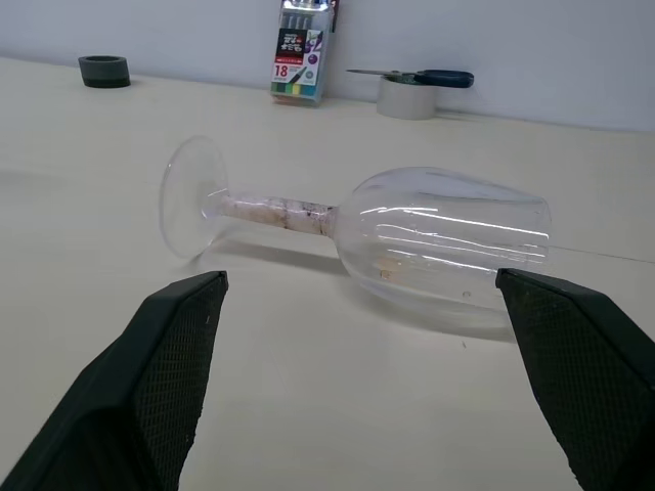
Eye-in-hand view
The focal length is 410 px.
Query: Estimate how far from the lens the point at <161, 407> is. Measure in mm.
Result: Along the camera's viewing axis, the point at <161, 407> is 64 mm out.
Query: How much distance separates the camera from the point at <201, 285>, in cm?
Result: The distance from the camera to the point at <201, 285> is 8.8 cm.
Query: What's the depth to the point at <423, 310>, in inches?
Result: The depth of the point at <423, 310> is 7.9 in.
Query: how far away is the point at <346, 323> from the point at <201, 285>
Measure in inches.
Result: The straight-line distance between the point at <201, 285> and the point at <346, 323> is 4.4 in.
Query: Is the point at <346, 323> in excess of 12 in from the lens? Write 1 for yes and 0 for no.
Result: 0
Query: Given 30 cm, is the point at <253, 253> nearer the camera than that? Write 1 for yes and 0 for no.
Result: 1
